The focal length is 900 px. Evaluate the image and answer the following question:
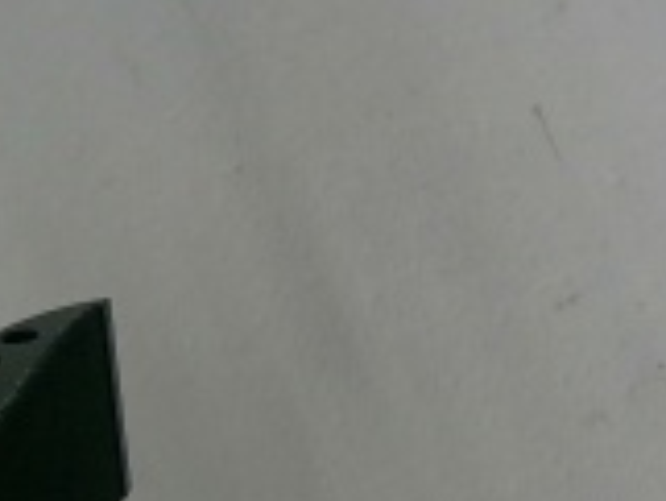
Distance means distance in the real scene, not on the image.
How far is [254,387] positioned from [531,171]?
82 millimetres

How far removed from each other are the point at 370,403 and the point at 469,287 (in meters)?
0.035

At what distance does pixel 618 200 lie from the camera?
0.704 feet

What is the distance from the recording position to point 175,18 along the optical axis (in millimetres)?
200

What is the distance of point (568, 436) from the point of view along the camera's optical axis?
0.668 feet

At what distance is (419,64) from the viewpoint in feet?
0.688

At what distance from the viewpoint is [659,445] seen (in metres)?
0.208

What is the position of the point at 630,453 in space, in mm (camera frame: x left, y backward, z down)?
(-70, -206, 48)

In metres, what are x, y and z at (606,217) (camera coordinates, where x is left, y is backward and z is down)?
(-0.066, -0.213, -0.008)

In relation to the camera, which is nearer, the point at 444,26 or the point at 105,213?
the point at 105,213

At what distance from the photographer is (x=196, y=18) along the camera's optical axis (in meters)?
0.201

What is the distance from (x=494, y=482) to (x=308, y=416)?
0.045m

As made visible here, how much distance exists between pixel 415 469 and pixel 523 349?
0.122 ft

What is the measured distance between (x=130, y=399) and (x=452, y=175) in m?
0.087

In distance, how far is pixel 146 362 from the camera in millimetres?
188

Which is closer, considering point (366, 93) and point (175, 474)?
point (175, 474)

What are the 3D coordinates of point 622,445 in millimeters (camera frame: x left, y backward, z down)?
(-68, -206, 46)

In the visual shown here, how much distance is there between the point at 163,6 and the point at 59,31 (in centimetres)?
2.2

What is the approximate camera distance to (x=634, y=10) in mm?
223

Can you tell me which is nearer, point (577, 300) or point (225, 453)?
point (225, 453)

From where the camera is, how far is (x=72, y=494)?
0.088 m
